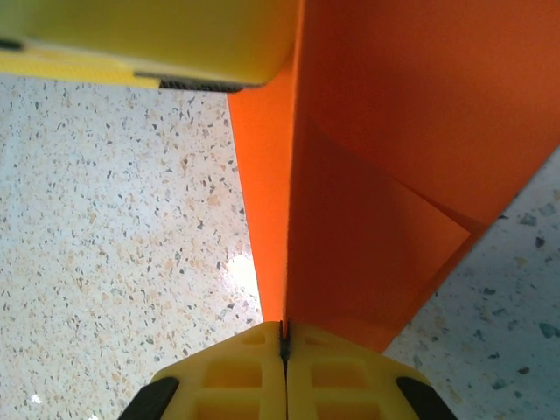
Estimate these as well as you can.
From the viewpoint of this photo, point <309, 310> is 10.8 centimetres away.
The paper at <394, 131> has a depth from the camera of 9.4 centimetres.
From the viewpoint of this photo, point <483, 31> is 8.2 centimetres away.
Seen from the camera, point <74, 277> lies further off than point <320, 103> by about 6.9 centimetres.
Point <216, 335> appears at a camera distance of 12.9 centimetres.
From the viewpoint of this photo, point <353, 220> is 10.0 centimetres away.
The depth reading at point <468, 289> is 8.8 centimetres.
